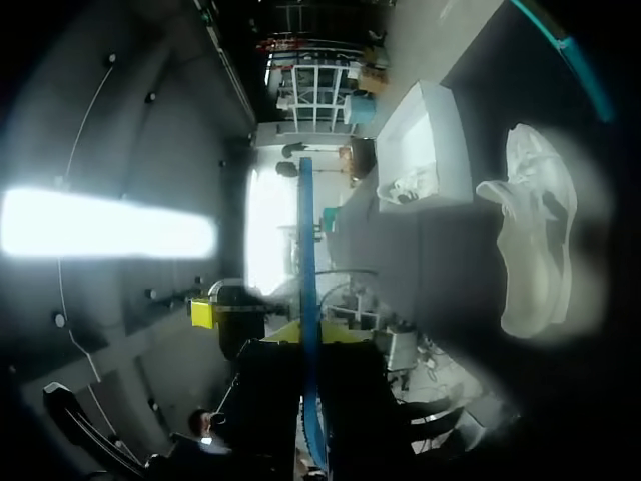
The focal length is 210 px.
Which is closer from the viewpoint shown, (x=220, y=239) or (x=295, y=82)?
(x=295, y=82)

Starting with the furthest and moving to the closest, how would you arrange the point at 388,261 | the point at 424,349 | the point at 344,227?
the point at 344,227 → the point at 424,349 → the point at 388,261

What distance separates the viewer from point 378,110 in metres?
2.881

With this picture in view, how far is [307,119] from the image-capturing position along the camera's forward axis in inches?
175.88

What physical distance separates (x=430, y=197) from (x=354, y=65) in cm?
314.4

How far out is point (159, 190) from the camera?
219.4 centimetres

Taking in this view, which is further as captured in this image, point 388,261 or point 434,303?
point 388,261

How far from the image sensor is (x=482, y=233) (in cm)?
32.3

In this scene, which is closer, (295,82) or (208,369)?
(295,82)

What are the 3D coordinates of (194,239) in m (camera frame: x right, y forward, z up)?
(-2.099, 3.313, 0.030)

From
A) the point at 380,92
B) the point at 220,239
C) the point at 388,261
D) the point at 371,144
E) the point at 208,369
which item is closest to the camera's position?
the point at 388,261

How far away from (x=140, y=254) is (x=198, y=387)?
2.848 metres

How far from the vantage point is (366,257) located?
127.7 cm

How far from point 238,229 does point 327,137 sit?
117.60 inches

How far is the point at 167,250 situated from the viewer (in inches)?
98.60

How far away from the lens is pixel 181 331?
8.960ft

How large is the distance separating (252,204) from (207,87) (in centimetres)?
280.3

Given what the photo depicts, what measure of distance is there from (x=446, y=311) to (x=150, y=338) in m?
3.053

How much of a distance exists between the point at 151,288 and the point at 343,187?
163.80 inches

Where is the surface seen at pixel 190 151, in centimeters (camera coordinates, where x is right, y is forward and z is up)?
(-193.0, 269.4, 140.8)

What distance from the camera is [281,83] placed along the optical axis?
11.067 feet

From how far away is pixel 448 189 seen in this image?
34.4cm

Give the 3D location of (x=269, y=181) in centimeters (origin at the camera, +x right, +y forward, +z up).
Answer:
(-101.6, 468.0, 138.0)
